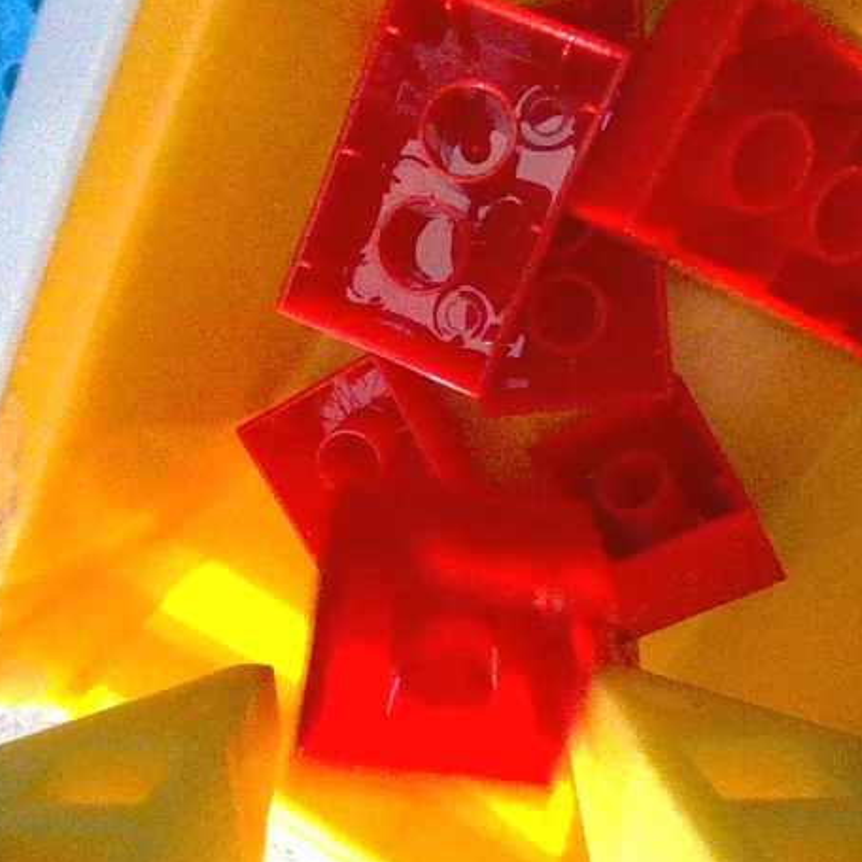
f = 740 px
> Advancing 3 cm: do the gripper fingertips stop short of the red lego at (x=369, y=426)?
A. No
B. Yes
B
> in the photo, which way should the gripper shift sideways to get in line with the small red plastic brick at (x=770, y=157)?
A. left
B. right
B
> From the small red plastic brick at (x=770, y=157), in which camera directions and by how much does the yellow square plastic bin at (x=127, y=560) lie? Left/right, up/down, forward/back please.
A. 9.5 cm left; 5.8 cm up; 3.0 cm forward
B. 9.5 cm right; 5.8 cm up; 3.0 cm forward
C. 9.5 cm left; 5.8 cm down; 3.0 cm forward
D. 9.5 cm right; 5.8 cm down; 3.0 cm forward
C
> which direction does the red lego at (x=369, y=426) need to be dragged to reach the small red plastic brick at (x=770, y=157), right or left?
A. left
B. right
B
